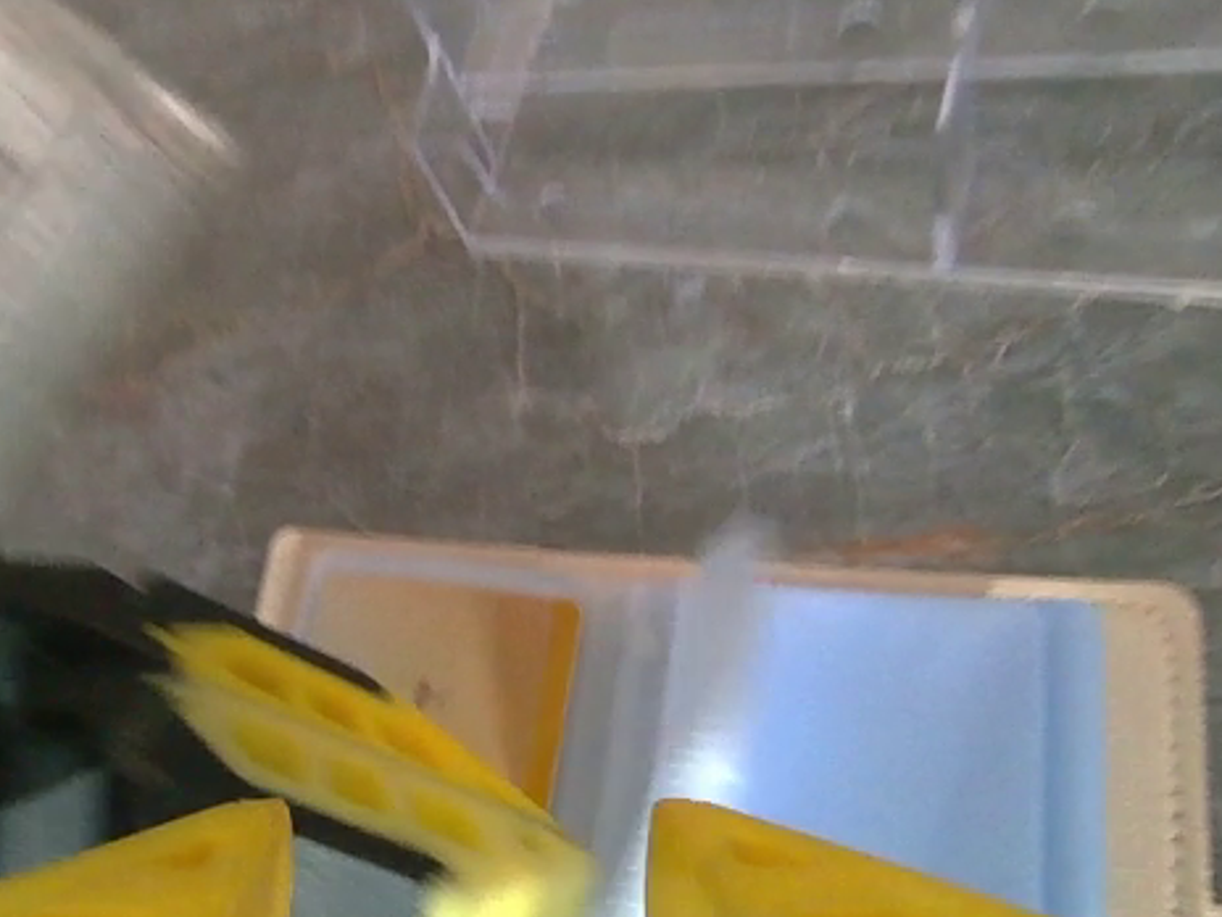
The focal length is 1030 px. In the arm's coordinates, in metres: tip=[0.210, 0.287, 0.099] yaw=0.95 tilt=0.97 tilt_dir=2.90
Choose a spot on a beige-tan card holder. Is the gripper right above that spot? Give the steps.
Beige-tan card holder: at (1149, 749)
Spot straight below the gripper: (726, 878)
Gap right in the picture ≈ 0.061 m
Gap up in the picture ≈ 0.015 m
Picture right, in the arm's axes = (cos(yaw), sin(yaw)) = (cos(0.95), sin(0.95)) = (0.582, 0.813)
Picture up, in the arm's axes = (-sin(yaw), cos(yaw)) = (-0.813, 0.582)
Move = gap right × picture right + gap up × picture up = 0.061 × (0.582, 0.813) + 0.015 × (-0.813, 0.582) = (0.023, 0.058) m
New position = tip + move = (0.210, 0.287) + (0.023, 0.058) = (0.233, 0.345) m
Length of the move = √(0.023² + 0.058²) = 0.062 m
Lined up (within 0.02 m)? 0.062 ≥ 0.02, so no
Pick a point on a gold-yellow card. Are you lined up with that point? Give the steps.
Gold-yellow card: at (449, 646)
Spot straight below the gripper: (726, 878)
Gap right in the picture ≈ -0.046 m
Gap up in the picture ≈ 0.041 m
Picture right, in the arm's axes = (cos(yaw), sin(yaw)) = (cos(0.95), sin(0.95)) = (0.582, 0.813)
Picture up, in the arm's axes = (-sin(yaw), cos(yaw)) = (-0.813, 0.582)
Move = gap right × picture right + gap up × picture up = -0.046 × (0.582, 0.813) + 0.041 × (-0.813, 0.582) = (-0.060, -0.014) m
New position = tip + move = (0.210, 0.287) + (-0.060, -0.014) = (0.150, 0.273) m
Length of the move = √((-0.060)² + (-0.014)²) = 0.062 m
Lined up (within 0.02 m)? 0.062 ≥ 0.02, so no
